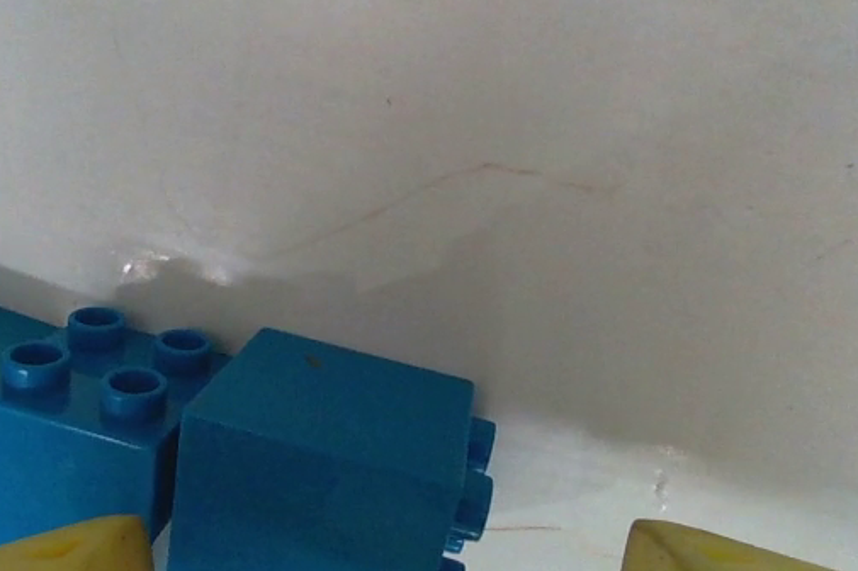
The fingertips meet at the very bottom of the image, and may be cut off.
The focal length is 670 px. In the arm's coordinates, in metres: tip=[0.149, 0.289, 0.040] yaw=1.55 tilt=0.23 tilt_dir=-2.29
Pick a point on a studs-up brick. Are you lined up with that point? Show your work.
Studs-up brick: pixel (85, 415)
Spot straight below the gripper: (388, 551)
Error right in the picture ≈ -0.043 m
Error up in the picture ≈ 0.017 m
Picture right, in the arm's axes = (cos(yaw), sin(yaw)) = (cos(1.55), sin(1.55)) = (0.021, 1.000)
Picture up, in the arm's axes = (-sin(yaw), cos(yaw)) = (-1.000, 0.021)
Move = error right × picture right + error up × picture up = -0.043 × (0.021, 1.000) + 0.017 × (-1.000, 0.021) = (-0.018, -0.043) m
Target = tip + move = (0.149, 0.289) + (-0.018, -0.043) = (0.131, 0.246) m
Length of the move = √((-0.018)² + (-0.043)²) = 0.047 m
Lined up (within 0.02 m)? 0.047 ≥ 0.02, so no
